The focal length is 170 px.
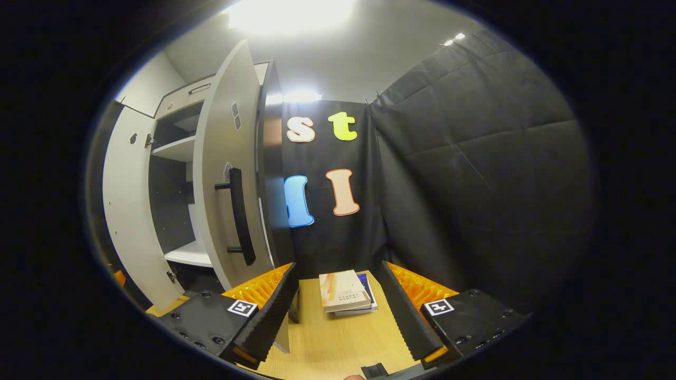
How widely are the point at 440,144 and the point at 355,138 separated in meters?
0.609

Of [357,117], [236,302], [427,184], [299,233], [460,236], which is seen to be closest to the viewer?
[236,302]

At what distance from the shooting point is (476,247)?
498mm

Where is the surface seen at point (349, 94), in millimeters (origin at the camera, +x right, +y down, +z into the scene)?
(90, -946, 1185)

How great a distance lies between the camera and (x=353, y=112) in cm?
111.2

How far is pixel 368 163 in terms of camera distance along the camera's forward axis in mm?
1090

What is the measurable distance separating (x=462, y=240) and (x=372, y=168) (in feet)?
2.443

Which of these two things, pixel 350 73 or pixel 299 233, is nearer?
pixel 299 233

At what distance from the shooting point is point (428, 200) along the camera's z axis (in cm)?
75.5

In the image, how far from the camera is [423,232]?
78.8cm

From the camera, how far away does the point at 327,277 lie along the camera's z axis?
70.1 cm

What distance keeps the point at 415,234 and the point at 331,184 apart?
58.6 cm

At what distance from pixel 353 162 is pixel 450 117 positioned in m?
0.671

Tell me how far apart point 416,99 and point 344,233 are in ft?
3.180

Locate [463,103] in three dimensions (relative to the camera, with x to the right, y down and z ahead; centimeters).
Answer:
(51.5, -42.5, 45.3)

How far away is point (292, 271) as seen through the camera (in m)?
0.138

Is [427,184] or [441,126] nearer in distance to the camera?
[441,126]

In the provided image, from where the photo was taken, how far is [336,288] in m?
0.595

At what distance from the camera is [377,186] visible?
42.41 inches

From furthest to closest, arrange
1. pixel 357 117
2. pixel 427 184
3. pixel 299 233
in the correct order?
pixel 357 117, pixel 299 233, pixel 427 184

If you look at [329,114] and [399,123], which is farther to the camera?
[329,114]

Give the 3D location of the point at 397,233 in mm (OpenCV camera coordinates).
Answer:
(351, 270, 948)

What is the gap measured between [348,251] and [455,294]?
0.997m
